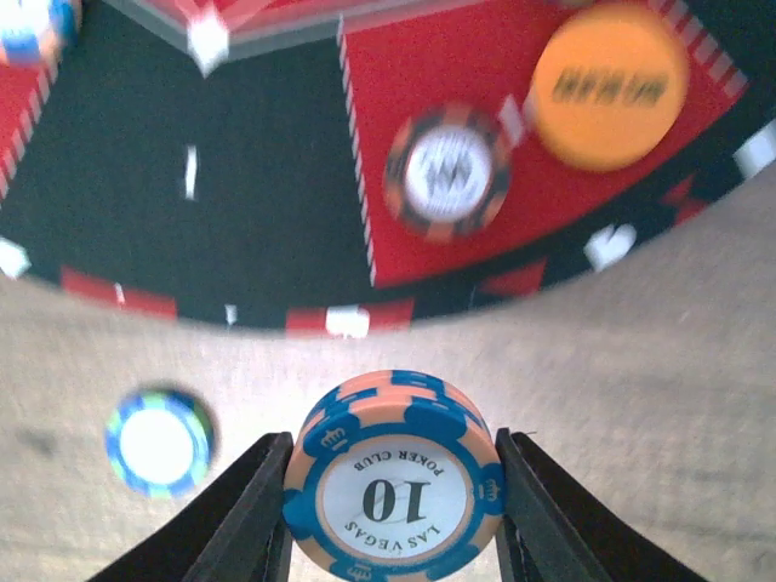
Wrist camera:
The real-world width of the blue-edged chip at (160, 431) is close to 4.1 centimetres.
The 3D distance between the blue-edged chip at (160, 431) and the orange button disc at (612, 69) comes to 20.4 centimetres.
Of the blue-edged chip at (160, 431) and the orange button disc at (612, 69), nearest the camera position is the orange button disc.
